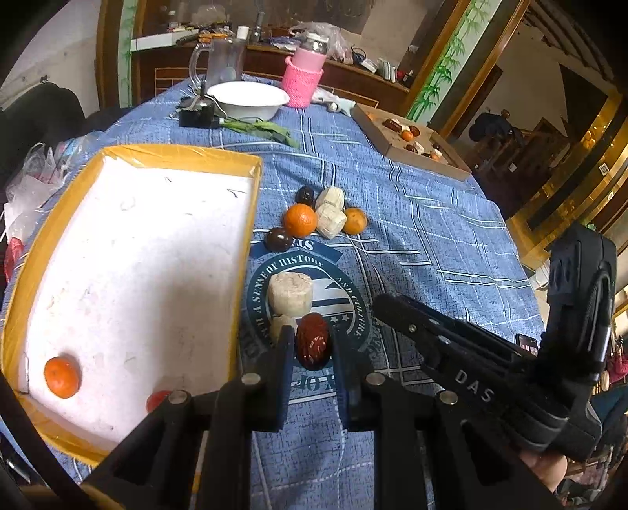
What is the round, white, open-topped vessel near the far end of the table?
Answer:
Bowl
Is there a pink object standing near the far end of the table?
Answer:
Yes, a pink object stands near the far end of the table.
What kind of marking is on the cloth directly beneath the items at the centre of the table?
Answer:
A circular emblem with lettering
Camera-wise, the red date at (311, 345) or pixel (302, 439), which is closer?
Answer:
red date at (311, 345)
